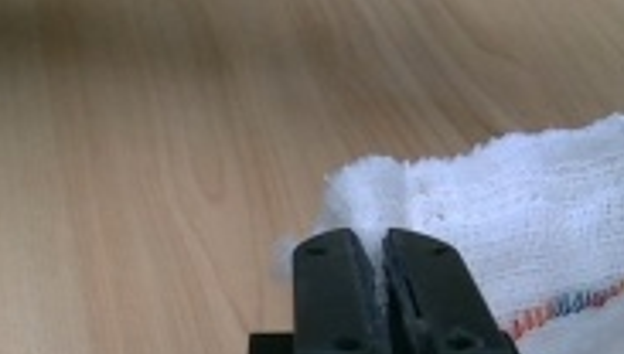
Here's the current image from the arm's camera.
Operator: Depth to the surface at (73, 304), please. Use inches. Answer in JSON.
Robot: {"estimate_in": 7.7}
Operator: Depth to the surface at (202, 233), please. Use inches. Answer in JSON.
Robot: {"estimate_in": 8.5}
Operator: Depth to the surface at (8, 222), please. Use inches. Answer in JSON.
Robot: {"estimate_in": 8.2}
